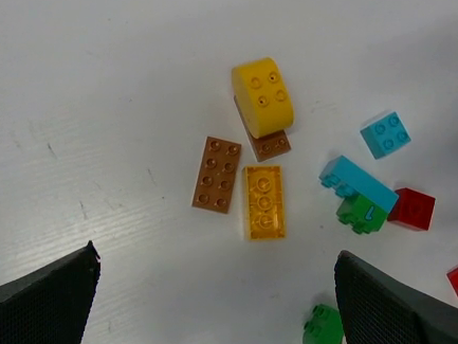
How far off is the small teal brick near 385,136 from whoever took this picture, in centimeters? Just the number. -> 38.0
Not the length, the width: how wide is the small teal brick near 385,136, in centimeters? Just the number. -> 3.6
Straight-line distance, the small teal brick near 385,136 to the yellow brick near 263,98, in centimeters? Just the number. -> 12.6
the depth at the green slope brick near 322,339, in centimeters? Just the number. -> 34.1
